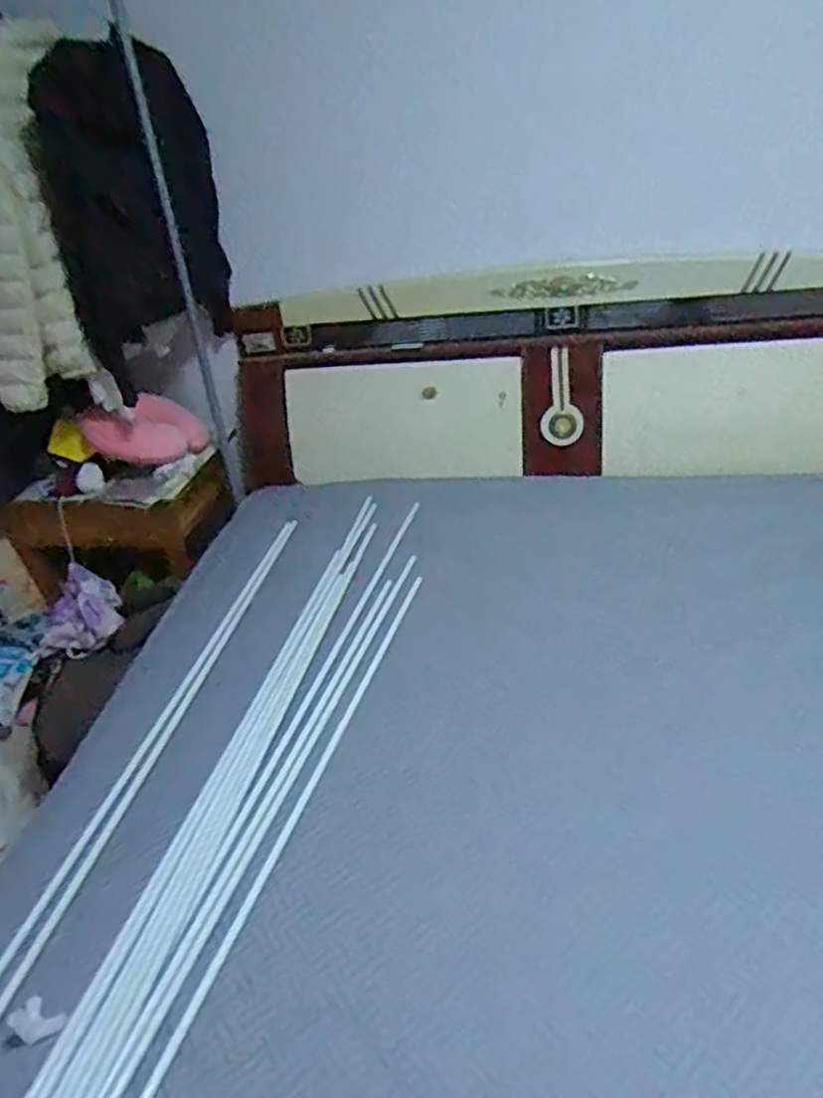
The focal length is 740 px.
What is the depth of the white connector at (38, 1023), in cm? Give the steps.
Edge pixels: (24, 1044), (62, 1013)
True size ≈ 6.3 cm
Size in the image = √((62 - 24)² + (1044 - 1013)²) = 49 px
Depth = focal length × true size / size in the image = 740 × 6.3 / 49 = 95.1 cm
